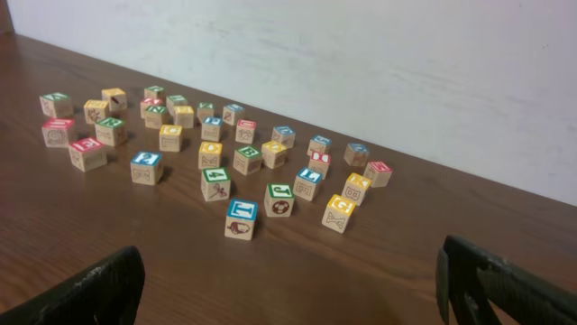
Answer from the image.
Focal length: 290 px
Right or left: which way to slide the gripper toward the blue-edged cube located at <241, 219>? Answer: Left for the blue-edged cube located at <241, 219>.
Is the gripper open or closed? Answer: Open
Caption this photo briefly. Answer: Colorful blocks scattered on a dark wooden surface
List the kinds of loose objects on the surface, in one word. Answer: Blocks
